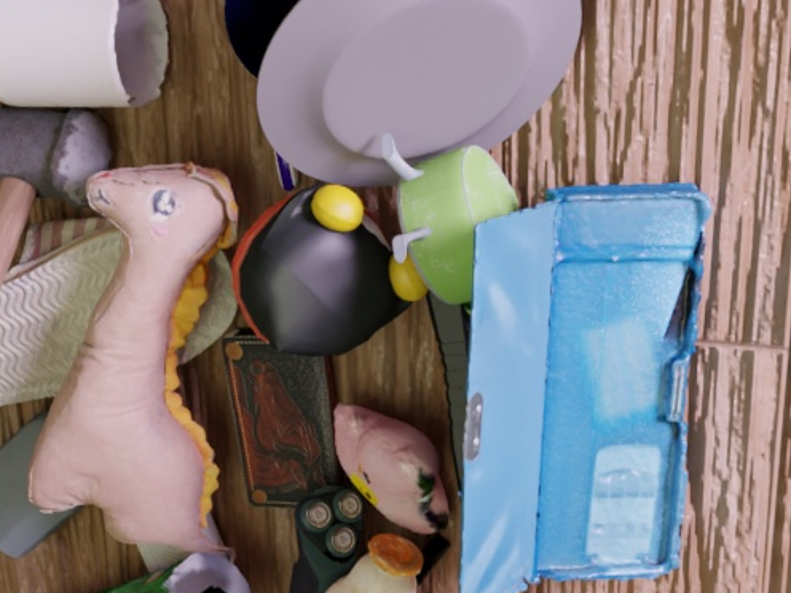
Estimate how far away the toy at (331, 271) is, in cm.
86.8
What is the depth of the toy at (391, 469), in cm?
91.5
